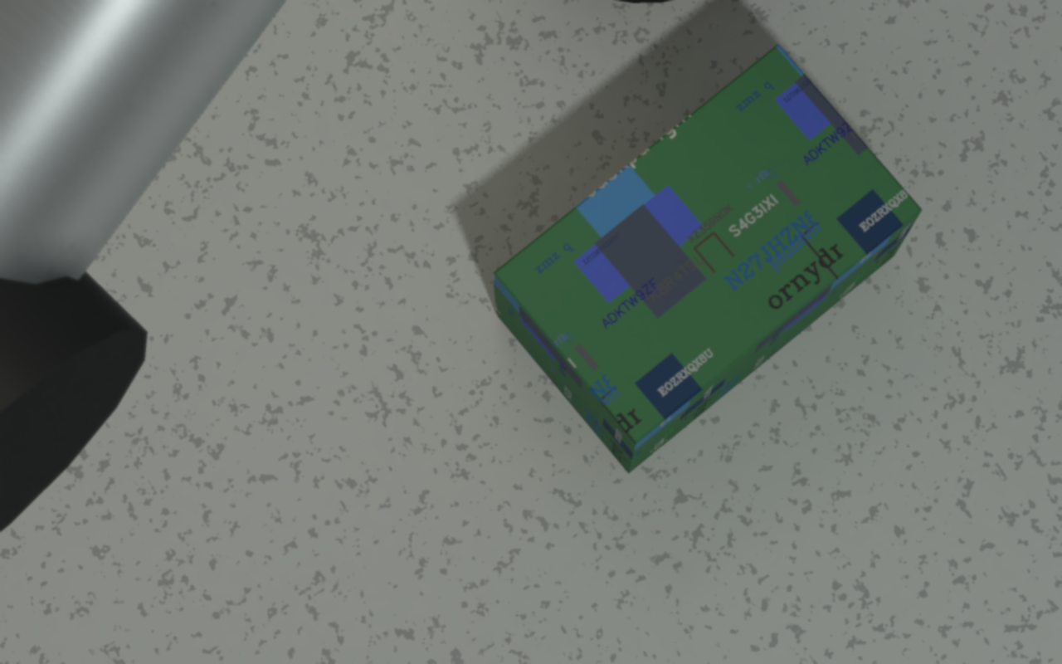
**Question:** Estimate the distance between the camera and the box at (703,257).
**Answer:** About 88.2 cm

**Question:** What is the distance between the camera and point (364,98)?
**Answer:** About 96.7 cm

**Question:** How far off is point (669,206) from the box at (703,257)?
**Answer:** About 2.0 cm

**Question:** Measure point (847,382) to point (562,233), straight line.
**Answer:** About 12.6 cm

**Question:** From point (560,338), how far is point (409,64)?
**Answer:** About 14.1 cm

**Question:** Could you tell me how far apart point (364,98) and point (650,326) really are?
**Answer:** About 15.2 cm

**Question:** At what distance from the camera does point (847,382) appear?
**Answer:** About 94.8 cm

